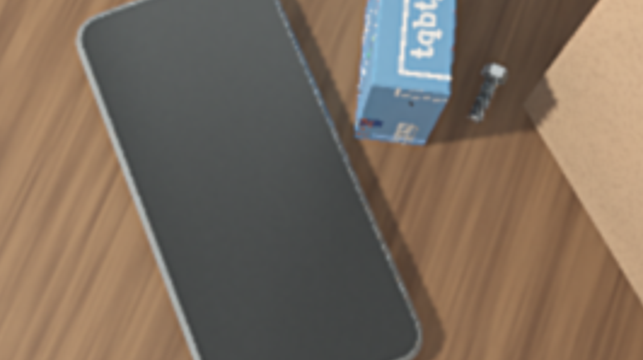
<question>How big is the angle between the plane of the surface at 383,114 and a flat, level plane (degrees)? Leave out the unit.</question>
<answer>90</answer>
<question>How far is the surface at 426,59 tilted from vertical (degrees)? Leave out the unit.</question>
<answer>90</answer>
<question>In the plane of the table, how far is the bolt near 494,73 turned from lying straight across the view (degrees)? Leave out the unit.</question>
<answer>64</answer>
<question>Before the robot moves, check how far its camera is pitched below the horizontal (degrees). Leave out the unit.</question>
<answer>76</answer>
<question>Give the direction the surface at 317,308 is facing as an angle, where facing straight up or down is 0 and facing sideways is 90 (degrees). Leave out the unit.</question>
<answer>0</answer>
